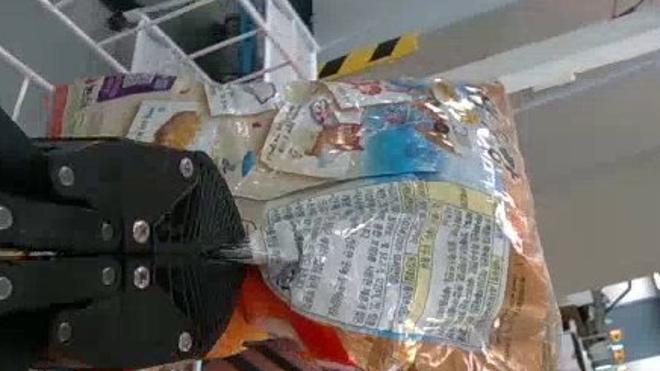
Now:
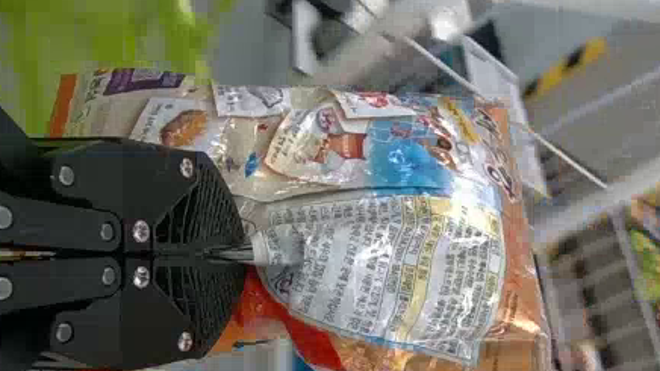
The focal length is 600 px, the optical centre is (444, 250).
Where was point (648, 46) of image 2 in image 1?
[458, 59]
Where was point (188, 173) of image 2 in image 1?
on the gripper
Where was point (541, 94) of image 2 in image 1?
[341, 76]
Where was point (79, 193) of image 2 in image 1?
on the gripper
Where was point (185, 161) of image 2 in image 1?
on the gripper
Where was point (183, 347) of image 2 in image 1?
on the gripper
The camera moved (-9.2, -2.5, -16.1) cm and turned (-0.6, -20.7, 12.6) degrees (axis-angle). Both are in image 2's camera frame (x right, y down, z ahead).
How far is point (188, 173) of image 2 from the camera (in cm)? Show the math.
In image 1: it moves with the camera, so can't triangulate
Depth by eye ≈ 14.5 cm
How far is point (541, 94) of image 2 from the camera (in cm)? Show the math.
In image 1: (341, 76)
Lens distortion: small
With the camera's turn undone = (341, 76) rotated by (0.6, 20.7, -12.6) degrees = (522, 73)
Disparity in y = 73 - 94 = -21 px
Pixels from centre = 73 - 250 = -177 px
Depth = (focal length × move down - pixels from centre × move ahead) / disparity = (600 × (-2.5) - (-177) × (-16.1)) / (-21) = (-1500 - 2849.7) / (-21) = -4349.7 / (-21) = 207.1 cm
